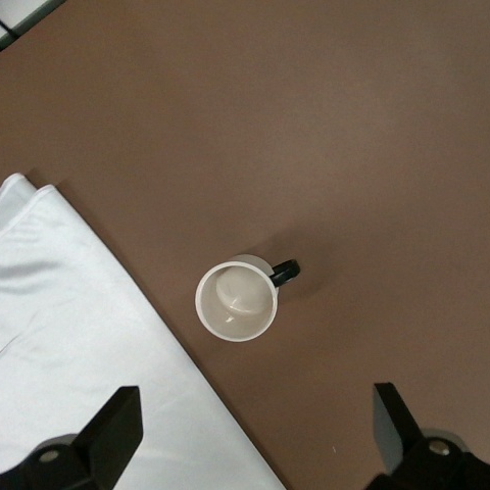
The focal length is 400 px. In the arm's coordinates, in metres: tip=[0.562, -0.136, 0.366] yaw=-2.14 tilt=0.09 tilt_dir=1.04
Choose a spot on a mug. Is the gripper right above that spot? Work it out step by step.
Mug: at (236, 299)
Where the gripper would land: (296, 260)
Error right in the image ≈ -0.084 m
Error up in the image ≈ -0.058 m
Image right, in the arm's axes = (cos(yaw), sin(yaw)) = (cos(-2.14), sin(-2.14)) = (-0.539, -0.842)
Image up, in the arm's axes = (-sin(yaw), cos(yaw)) = (0.842, -0.539)
Move = error right × image right + error up × image up = -0.084 × (-0.539, -0.842) + (-0.058) × (0.842, -0.539) = (-0.004, 0.102) m
Goal = tip + move = (0.562, -0.136) + (-0.004, 0.102) = (0.558, -0.034) m
Distance to move = √((-0.004)² + 0.102²) = 0.102 m
Lined up (within 0.02 m)? 0.102 ≥ 0.02, so no
